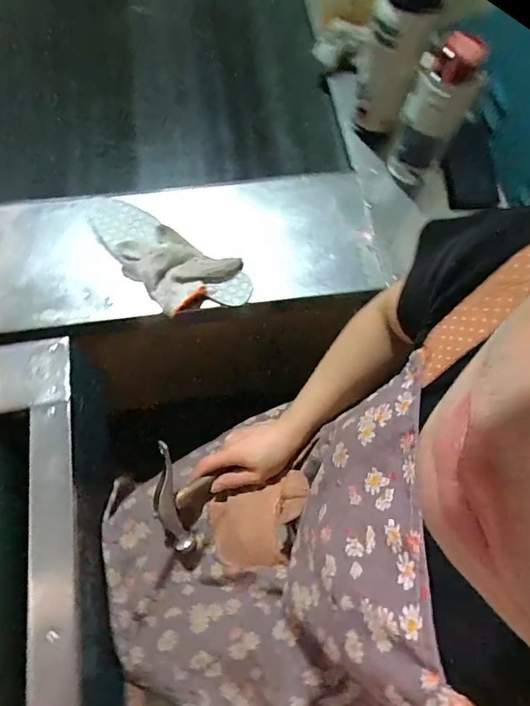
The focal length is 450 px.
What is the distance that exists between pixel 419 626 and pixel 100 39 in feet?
3.501

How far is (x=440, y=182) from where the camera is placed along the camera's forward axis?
68.7cm

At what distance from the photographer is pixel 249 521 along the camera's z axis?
0.550 m

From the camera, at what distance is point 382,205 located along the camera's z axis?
678 mm

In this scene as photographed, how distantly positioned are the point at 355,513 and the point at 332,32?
0.750 meters

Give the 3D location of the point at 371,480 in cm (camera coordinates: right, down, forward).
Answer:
(8.2, 9.7, 34.4)

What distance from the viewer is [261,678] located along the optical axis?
1.698 ft

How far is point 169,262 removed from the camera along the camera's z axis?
0.597 m

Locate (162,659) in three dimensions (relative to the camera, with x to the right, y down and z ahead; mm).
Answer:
(-121, 363, 531)

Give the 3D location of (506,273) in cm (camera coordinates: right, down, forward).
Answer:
(14.2, -4.6, 26.3)

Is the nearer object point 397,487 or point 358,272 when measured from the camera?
point 397,487

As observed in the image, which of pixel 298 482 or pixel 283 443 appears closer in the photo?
pixel 298 482

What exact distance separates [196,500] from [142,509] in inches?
3.09

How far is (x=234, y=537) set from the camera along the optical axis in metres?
0.554

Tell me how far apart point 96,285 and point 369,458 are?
1.470ft

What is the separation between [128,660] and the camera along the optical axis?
539 millimetres

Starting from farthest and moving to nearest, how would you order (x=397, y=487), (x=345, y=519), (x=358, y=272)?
(x=358, y=272) → (x=345, y=519) → (x=397, y=487)

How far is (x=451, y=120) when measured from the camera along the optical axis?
58.6 centimetres

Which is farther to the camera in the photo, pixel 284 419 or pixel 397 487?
pixel 284 419

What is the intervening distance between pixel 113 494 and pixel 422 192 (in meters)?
0.645

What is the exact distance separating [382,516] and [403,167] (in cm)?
54.3

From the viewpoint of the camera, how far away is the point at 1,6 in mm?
1047

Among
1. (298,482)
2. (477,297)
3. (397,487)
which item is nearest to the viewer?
(477,297)
